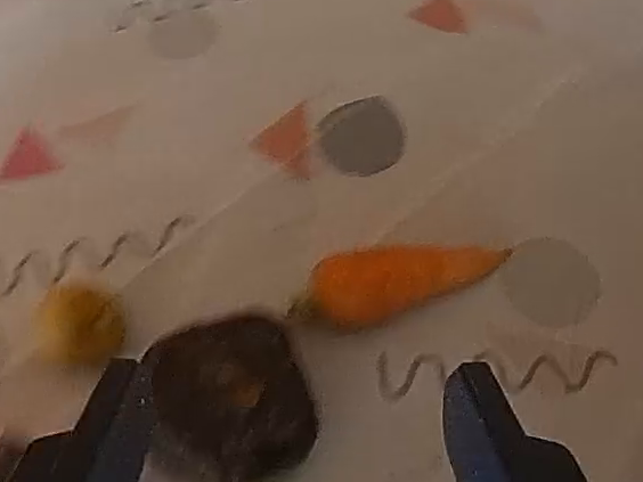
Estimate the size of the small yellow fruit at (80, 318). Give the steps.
Actual size ≈ 2.6 cm
Opposite edges: (80, 280), (80, 370)
Size in pixels = 370 - 280 = 90 px
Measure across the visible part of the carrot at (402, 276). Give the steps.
Actual size ≈ 2.0 cm
Opposite edges: (396, 244), (410, 312)
Size in pixels = √((410 - 396)² + (312 - 244)²) = 69 px
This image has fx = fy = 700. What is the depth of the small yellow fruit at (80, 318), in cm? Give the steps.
Depth = focal length × actual size / size in pixels = 700 × 2.6 / 90 = 20.2 cm
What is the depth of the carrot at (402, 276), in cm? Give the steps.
Depth = focal length × actual size / size in pixels = 700 × 2.0 / 69 = 20.3 cm
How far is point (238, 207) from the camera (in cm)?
22.9
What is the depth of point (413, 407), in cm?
18.8
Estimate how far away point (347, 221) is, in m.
0.224
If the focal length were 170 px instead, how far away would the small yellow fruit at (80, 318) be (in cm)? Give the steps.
Depth = focal length × actual size / size in pixels = 170 × 2.6 / 90 = 4.9 cm
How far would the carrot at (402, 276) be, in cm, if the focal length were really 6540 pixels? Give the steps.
Depth = focal length × actual size / size in pixels = 6540 × 2.0 / 69 = 189.6 cm
